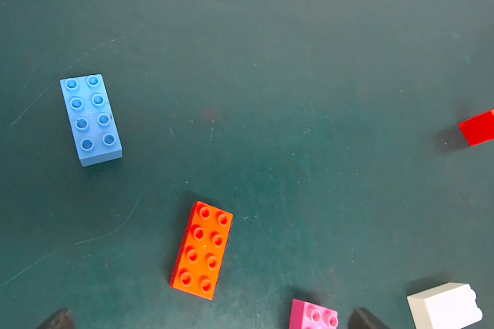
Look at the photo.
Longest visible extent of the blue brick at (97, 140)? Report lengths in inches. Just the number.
2.6

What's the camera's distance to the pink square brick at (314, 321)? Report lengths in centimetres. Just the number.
21.7

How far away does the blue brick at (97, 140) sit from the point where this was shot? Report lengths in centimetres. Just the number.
21.1

